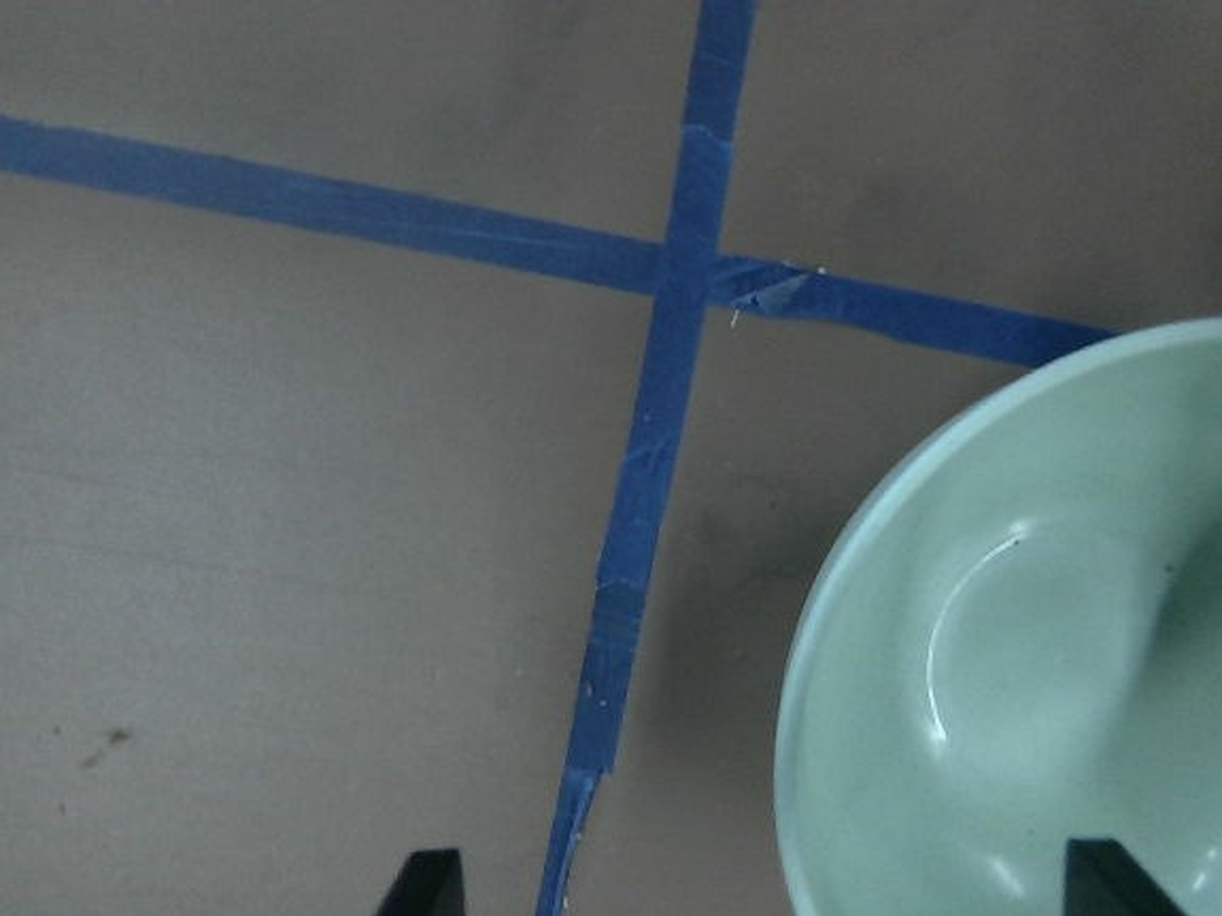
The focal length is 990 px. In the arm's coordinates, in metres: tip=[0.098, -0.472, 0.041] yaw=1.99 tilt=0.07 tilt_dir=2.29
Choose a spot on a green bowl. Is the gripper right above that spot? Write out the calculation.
Green bowl: at (1078, 625)
Where the gripper would land: (727, 766)
Offset right in the image ≈ 0.073 m
Offset up in the image ≈ 0.028 m
Image right, in the arm's axes = (cos(yaw), sin(yaw)) = (cos(1.99), sin(1.99)) = (-0.407, 0.913)
Image up, in the arm's axes = (-sin(yaw), cos(yaw)) = (-0.913, -0.407)
Move = offset right × image right + offset up × image up = 0.073 × (-0.407, 0.913) + 0.028 × (-0.913, -0.407) = (-0.055, 0.055) m
Target = tip + move = (0.098, -0.472) + (-0.055, 0.055) = (0.043, -0.417) m
Distance to move = √((-0.055)² + 0.055²) = 0.078 m
Lined up (within 0.02 m)? 0.078 ≥ 0.02, so no
